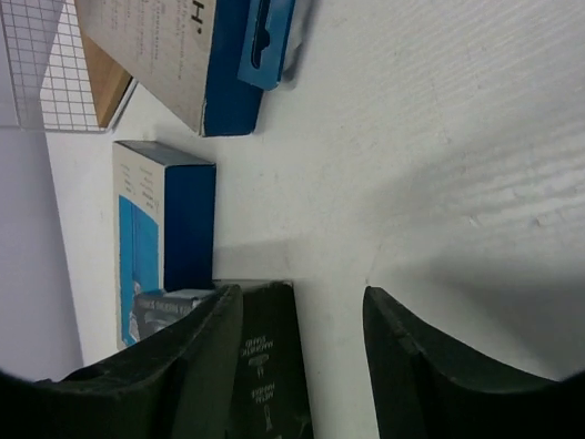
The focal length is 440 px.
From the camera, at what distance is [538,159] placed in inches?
4.88

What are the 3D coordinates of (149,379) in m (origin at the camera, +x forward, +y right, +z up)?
(0.069, -0.023, -0.025)

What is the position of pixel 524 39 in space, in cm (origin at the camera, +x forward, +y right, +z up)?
(12.5, 6.7, 5.2)

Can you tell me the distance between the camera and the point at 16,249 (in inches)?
29.95

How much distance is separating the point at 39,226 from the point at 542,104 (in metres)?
0.850

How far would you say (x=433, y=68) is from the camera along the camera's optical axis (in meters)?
0.150

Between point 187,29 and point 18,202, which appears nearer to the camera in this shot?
point 187,29

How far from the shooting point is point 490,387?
0.199 feet

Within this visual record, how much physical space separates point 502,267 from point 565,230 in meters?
0.023

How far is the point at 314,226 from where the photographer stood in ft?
0.685

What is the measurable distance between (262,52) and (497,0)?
0.106 metres

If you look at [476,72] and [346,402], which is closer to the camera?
[476,72]

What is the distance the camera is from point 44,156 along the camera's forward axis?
2.693 ft

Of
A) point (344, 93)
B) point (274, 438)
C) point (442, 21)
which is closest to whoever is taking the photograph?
point (442, 21)

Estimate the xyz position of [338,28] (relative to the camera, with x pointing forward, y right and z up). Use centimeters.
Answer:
(18.4, 1.9, 8.0)

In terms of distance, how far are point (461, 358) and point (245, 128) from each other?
18.4cm

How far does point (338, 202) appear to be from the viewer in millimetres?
194

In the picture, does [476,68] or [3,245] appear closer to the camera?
[476,68]

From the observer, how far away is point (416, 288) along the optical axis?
6.43 inches

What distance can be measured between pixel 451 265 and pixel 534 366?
0.132ft

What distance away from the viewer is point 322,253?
20.6 centimetres

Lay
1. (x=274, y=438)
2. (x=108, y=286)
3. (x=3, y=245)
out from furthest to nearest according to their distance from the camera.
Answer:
(x=3, y=245) → (x=108, y=286) → (x=274, y=438)

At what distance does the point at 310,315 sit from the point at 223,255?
0.091 meters
